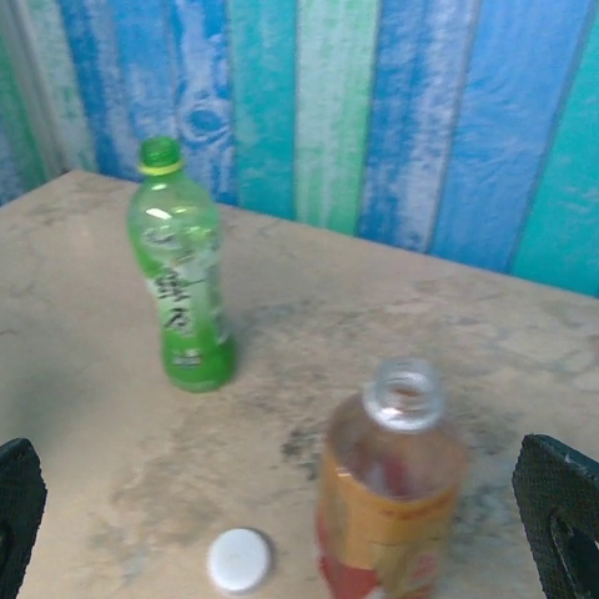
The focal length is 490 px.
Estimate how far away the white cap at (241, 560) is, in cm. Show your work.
True size: about 4.2 cm
Edges: (207, 560), (272, 560)
Apparent size = 272 - 207 = 65 px
Depth = focal length * true size / apparent size = 490 * 4.2 / 65 = 31.7 cm
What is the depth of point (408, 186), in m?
0.581
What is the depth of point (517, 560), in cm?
31.6
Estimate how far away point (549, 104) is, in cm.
46.5
